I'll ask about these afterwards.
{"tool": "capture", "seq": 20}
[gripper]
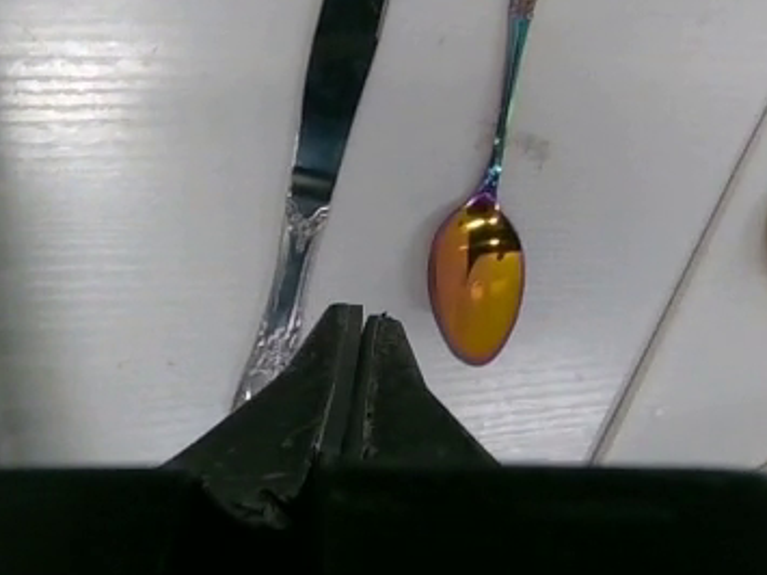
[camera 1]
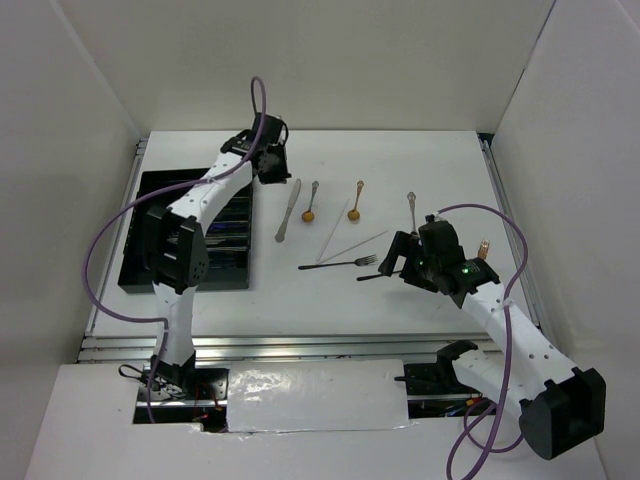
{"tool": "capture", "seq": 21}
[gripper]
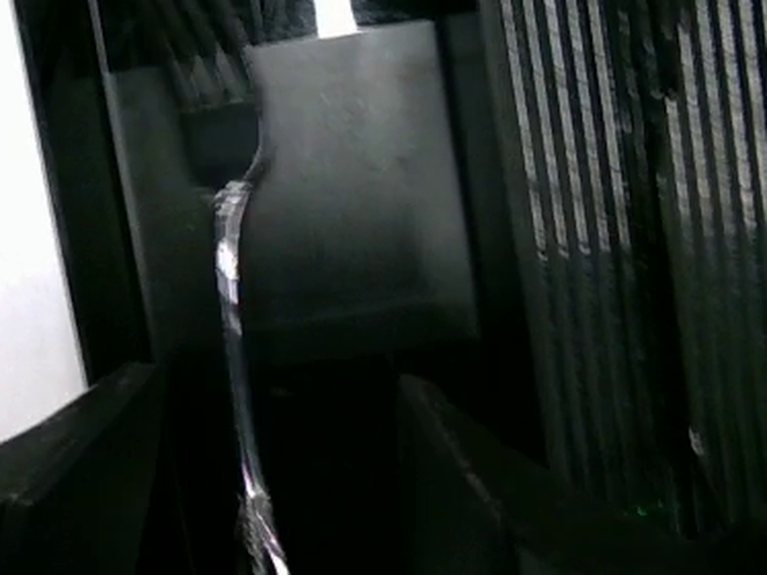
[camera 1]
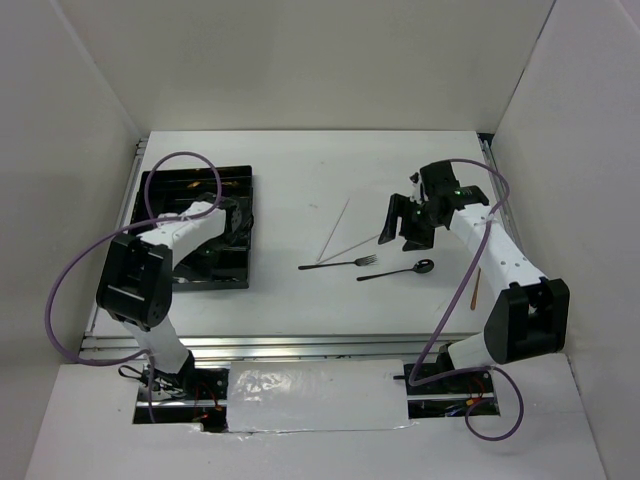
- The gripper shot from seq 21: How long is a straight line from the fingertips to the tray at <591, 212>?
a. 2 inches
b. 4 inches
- b. 4 inches
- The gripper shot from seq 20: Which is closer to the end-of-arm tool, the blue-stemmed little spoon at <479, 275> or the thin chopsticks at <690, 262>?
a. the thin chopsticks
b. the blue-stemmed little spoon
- b. the blue-stemmed little spoon
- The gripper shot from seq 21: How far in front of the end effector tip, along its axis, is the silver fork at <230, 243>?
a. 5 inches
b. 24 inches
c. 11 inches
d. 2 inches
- d. 2 inches
